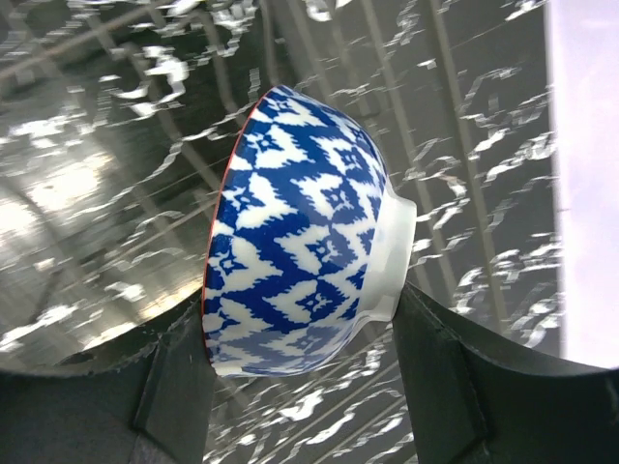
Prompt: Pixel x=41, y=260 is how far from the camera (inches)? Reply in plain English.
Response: Pixel x=41, y=260 appears at a camera distance of 9.3 inches.

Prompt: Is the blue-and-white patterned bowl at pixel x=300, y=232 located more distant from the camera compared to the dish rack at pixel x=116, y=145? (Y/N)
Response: N

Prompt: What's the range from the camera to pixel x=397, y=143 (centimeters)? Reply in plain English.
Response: Pixel x=397, y=143 lies at roughly 31.3 centimeters from the camera.

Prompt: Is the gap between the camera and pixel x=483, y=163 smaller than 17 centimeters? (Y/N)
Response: N

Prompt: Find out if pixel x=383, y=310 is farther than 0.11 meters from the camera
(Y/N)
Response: Y

